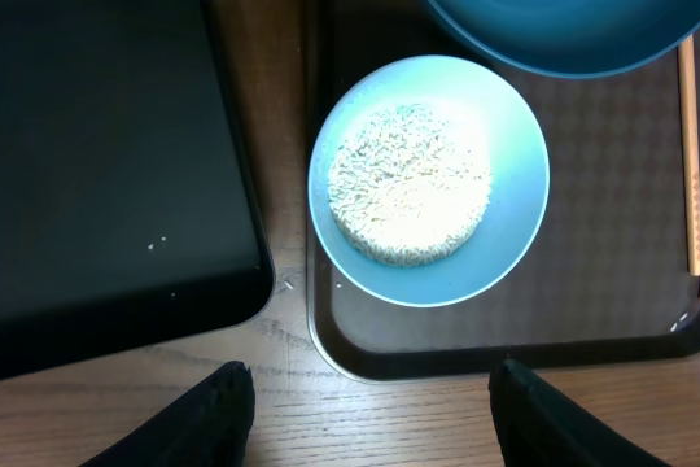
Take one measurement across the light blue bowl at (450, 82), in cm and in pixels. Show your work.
Real size ≈ 12.2 cm
Edge pixels: (429, 56), (429, 306)
Apparent size = 306 - 56 = 250 px
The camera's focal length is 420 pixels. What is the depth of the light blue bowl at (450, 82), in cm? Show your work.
Depth = focal length · real size / apparent size = 420 · 12.2 / 250 = 20.5 cm
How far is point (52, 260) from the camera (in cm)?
22.4
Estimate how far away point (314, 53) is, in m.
0.226
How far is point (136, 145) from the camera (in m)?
0.221
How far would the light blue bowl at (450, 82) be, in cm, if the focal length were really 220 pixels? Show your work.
Depth = focal length · real size / apparent size = 220 · 12.2 / 250 = 10.7 cm
